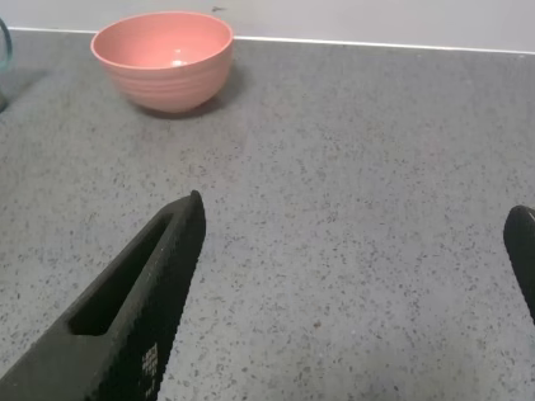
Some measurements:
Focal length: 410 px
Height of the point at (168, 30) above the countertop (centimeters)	6
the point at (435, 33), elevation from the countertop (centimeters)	2
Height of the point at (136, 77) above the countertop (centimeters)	6
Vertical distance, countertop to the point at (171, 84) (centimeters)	5
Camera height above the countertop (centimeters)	26
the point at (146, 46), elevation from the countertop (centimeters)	5
